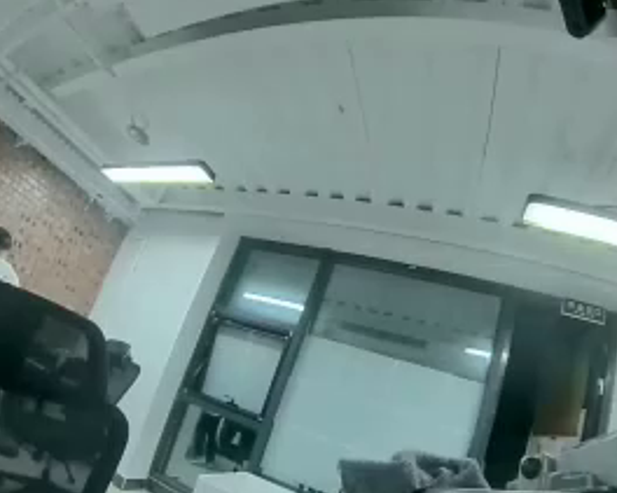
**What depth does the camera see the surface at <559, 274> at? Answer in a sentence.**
The surface at <559, 274> appears at a camera distance of 2.38 m.

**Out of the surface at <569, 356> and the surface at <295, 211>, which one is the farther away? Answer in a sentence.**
Ranking the surface at <569, 356> and the surface at <295, 211> by depth, the farther comes out as the surface at <295, 211>.

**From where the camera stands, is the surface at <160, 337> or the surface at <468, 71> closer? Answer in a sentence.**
Between the surface at <160, 337> and the surface at <468, 71>, the lens is nearest to the surface at <468, 71>.

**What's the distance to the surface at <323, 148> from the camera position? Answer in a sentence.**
In camera coordinates, the surface at <323, 148> has a depth of 2.68 m.

